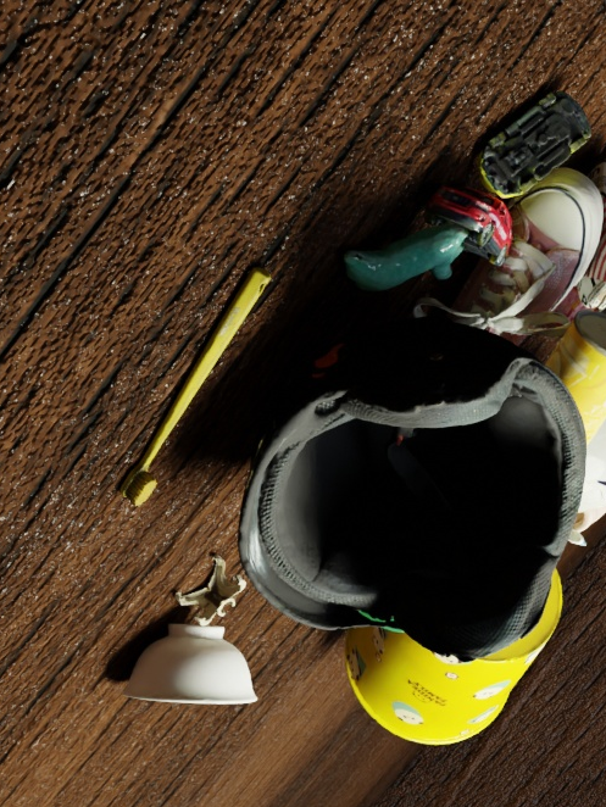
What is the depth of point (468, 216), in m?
0.834
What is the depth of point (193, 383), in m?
0.731
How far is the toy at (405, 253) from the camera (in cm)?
81.4
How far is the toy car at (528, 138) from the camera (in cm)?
85.7
